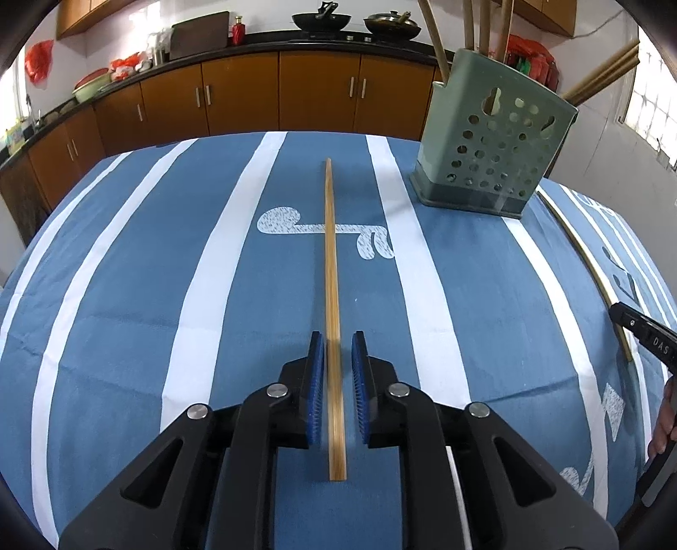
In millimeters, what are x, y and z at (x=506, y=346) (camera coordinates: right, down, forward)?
(106, 45, 135)

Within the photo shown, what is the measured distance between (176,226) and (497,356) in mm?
249

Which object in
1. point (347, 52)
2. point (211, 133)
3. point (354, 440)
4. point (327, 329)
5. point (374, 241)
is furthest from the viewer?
point (211, 133)

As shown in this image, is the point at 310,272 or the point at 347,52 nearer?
the point at 310,272

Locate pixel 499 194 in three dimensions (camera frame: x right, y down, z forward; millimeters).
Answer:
(158, -78, 210)

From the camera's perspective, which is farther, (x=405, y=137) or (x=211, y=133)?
(x=405, y=137)

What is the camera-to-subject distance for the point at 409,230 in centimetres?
19.6

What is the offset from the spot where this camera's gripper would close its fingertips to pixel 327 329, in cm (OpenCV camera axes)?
(-0.5, -0.6, 0.4)

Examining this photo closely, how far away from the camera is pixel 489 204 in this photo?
220 mm

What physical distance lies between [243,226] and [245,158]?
0.122m

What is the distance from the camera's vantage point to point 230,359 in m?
0.120

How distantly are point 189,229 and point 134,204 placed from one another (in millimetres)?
98

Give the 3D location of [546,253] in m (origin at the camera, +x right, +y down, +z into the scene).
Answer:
(0.210, -0.022, 0.200)

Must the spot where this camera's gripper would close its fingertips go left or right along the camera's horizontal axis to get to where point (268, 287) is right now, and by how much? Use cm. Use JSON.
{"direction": "left", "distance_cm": 4.1}

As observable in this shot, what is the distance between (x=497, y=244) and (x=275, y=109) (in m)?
1.262

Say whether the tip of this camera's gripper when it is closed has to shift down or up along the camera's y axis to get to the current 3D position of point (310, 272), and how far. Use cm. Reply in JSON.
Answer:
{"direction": "up", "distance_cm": 3.6}

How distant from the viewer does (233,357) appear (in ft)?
0.397

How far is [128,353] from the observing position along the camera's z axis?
111mm

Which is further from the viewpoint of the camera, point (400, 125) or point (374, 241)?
point (400, 125)

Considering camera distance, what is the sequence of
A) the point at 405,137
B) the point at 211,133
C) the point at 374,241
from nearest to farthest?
the point at 374,241 < the point at 211,133 < the point at 405,137

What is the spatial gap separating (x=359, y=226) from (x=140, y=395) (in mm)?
184

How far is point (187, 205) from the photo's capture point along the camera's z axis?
19.7 cm

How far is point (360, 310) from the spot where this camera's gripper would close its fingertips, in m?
0.025

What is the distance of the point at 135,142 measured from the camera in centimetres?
101.9

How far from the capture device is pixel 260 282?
0.500ft

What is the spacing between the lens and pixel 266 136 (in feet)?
0.971

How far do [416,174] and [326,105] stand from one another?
1.133 meters
